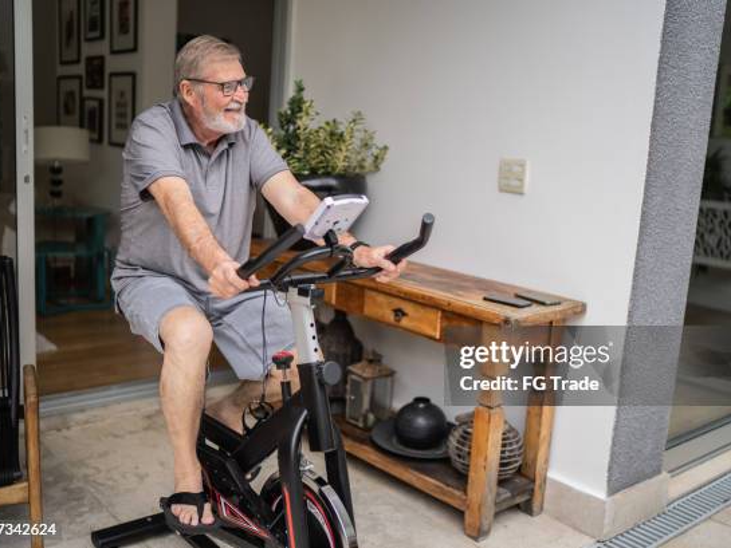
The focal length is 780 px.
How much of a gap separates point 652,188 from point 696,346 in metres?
1.36

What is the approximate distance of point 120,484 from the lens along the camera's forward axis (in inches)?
110

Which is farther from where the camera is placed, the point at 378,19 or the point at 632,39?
the point at 378,19

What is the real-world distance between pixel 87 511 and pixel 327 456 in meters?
1.12

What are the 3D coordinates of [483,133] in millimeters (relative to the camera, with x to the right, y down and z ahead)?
(443, -529, 2925)

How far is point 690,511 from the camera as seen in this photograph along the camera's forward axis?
2901mm

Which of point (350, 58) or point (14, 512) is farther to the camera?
point (350, 58)

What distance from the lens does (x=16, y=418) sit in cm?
240

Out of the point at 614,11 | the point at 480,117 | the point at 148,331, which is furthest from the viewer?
the point at 480,117

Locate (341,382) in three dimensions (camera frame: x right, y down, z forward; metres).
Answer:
(-0.10, 0.46, 3.31)

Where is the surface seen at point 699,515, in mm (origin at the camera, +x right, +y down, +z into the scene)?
(1230, 889, 2866)

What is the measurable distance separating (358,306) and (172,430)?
3.18 feet

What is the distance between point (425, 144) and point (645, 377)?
48.5 inches

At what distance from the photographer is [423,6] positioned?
3100 millimetres

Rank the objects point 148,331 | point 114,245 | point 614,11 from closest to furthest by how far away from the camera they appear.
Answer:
point 148,331 < point 614,11 < point 114,245

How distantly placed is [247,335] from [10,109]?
1.51m

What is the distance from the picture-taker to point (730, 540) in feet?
8.90

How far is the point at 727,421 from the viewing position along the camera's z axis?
354 centimetres

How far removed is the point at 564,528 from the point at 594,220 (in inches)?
42.1

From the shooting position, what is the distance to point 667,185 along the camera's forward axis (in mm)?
2521

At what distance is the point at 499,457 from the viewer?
2.61 m

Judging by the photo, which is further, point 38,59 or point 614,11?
point 38,59

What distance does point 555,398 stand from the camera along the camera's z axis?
2717 mm
